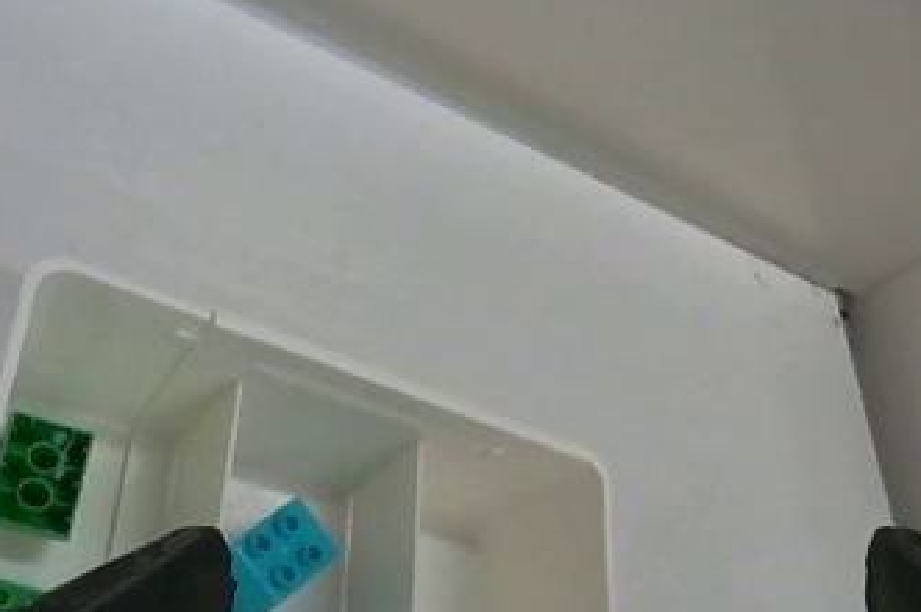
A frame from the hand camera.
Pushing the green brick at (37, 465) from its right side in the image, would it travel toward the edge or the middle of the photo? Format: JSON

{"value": "the edge"}

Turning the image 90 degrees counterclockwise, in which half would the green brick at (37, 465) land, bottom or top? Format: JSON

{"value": "bottom"}

